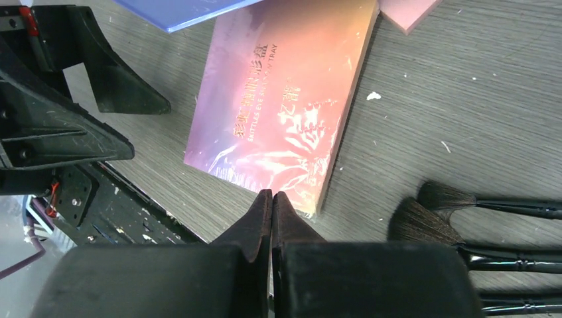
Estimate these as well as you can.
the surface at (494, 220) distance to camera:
7.4 in
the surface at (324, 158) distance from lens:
8.9 in
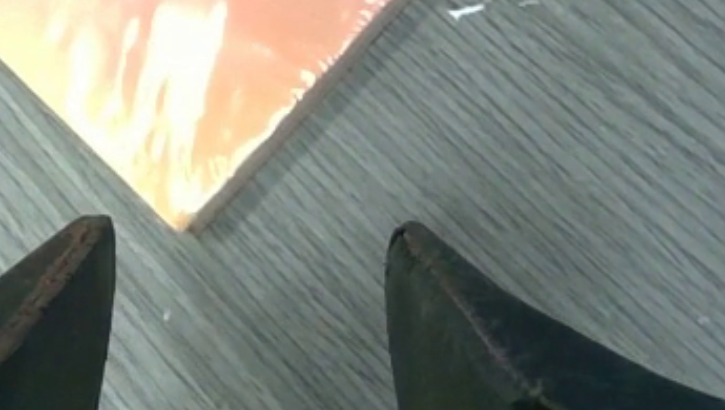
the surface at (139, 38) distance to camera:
7.4 in
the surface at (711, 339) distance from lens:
7.1 in
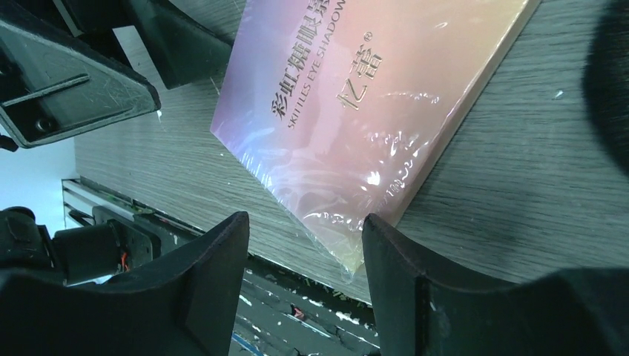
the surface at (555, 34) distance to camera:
4.3 in
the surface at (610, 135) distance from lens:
4.0 in
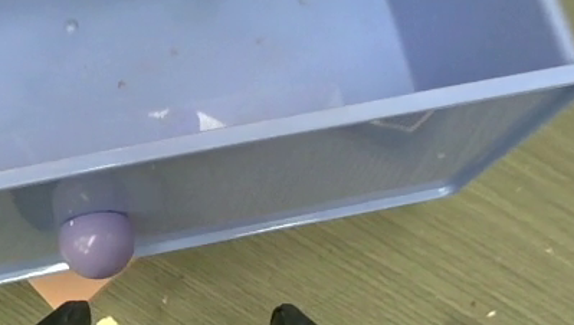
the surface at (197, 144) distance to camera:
4.9 in
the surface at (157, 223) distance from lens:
6.5 in
